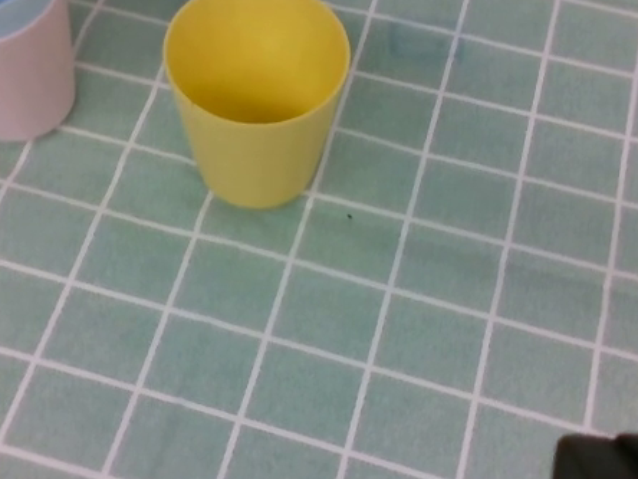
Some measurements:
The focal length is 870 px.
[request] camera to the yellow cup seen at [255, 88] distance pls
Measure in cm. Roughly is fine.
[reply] 43 cm.
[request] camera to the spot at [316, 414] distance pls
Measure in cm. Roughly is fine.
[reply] 38 cm.
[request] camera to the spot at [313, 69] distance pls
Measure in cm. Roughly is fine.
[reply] 41 cm.
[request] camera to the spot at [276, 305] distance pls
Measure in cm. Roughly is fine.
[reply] 41 cm.
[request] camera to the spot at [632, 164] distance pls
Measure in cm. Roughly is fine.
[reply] 46 cm.
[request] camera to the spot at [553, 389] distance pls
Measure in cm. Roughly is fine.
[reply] 40 cm.
